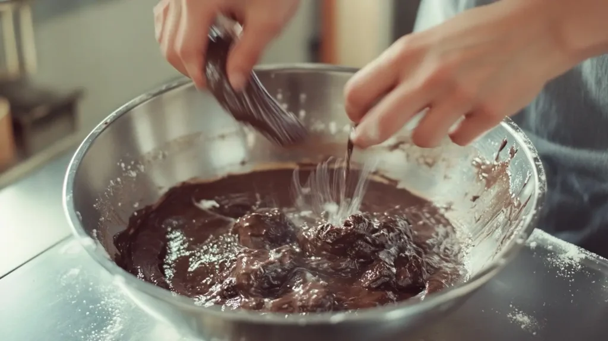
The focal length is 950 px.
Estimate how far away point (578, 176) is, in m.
0.971
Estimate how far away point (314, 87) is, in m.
0.989
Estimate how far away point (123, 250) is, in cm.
86.3
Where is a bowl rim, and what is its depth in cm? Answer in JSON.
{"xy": [295, 318], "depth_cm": 66.4}
